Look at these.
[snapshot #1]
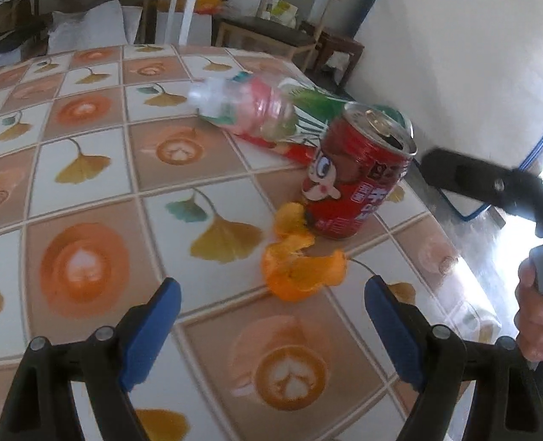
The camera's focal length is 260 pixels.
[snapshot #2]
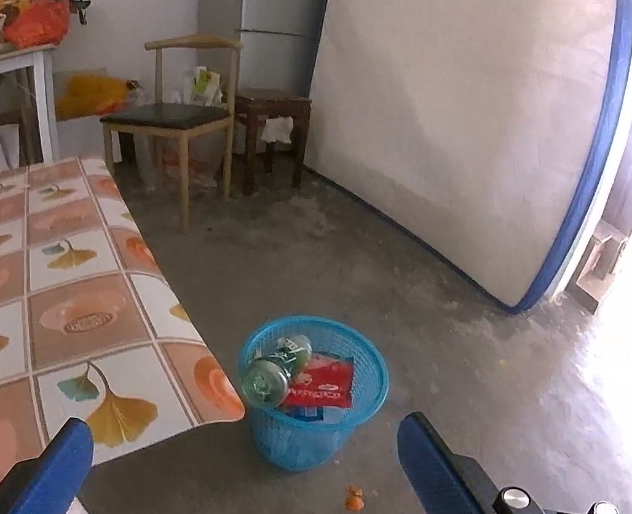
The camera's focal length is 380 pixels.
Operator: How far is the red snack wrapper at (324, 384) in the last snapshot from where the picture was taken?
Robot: 60.2 cm, roughly.
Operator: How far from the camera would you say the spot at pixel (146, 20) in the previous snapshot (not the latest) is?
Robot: 103.9 cm or so.
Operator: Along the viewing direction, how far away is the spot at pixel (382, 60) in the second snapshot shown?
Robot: Estimated at 152.7 cm.
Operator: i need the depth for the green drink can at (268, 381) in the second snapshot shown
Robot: I'd say 49.2 cm.
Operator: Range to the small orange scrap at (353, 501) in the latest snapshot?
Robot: I'd estimate 59.2 cm.
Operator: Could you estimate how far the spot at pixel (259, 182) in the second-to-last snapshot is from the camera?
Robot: I'd say 21.9 cm.
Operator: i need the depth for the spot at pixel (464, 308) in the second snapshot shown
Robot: The depth is 121.8 cm.
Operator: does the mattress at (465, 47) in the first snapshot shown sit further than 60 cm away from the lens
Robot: Yes.
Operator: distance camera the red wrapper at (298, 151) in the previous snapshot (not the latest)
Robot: I'd say 25.8 cm.
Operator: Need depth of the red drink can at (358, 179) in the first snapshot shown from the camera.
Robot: 15.6 cm.
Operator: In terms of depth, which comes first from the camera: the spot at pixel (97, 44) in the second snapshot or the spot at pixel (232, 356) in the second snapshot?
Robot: The spot at pixel (232, 356) in the second snapshot is nearer the lens.
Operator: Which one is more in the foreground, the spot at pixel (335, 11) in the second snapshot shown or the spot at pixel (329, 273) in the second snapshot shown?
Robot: It's the spot at pixel (329, 273) in the second snapshot shown.
